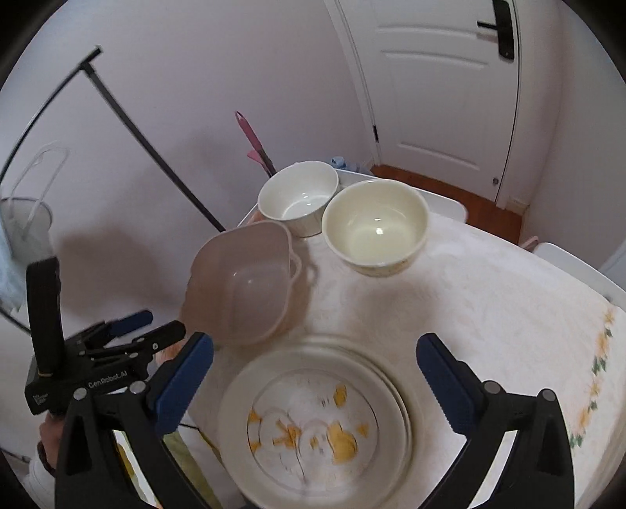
What's the 3D distance the table seen at (489,305) to the cream bowl seen at (376,225)?
[A] 3 inches
[B] 6 inches
[B]
Estimate the camera's range to point (488,120).
[A] 14 inches
[B] 26 inches
[B]
I want to know how far the white bowl seen at (299,196) is from the camera.
[A] 22 inches
[B] 13 inches
[B]
Is the cream bowl seen at (376,225) more distant from the camera than 25 inches?
[A] No
[B] Yes
[A]
Judging by depth only, is point (245,81) nearer to the viewer than the table seen at (489,305)?
[A] Yes
[B] No
[B]
What's the distance from my viewpoint to point (324,314)?
[A] 10 inches
[B] 24 inches
[C] 15 inches
[D] 6 inches
[A]
